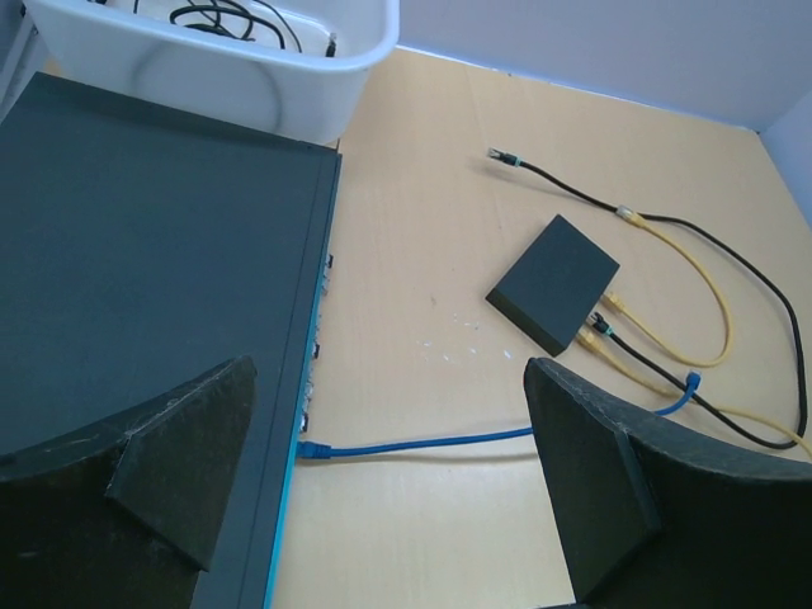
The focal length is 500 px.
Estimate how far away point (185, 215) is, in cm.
42.7
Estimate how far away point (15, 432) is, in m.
0.319
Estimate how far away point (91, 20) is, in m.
0.384
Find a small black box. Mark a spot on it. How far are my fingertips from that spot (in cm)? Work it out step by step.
Where the fingertips would meet: pixel (390, 365), depth ≈ 14.9 cm
Small black box: pixel (551, 291), depth ≈ 54.0 cm
Forward = object depth − fingertip depth = 54.0 − 14.9 = 39.1 cm
Right of the fingertips ≈ 16.0 cm
Down from the fingertips ≈ -3.9 cm
Total distance = √(forward² + right² + down²) = √(39.1² + 16.0² + (-3.9)²) = 42.4 cm
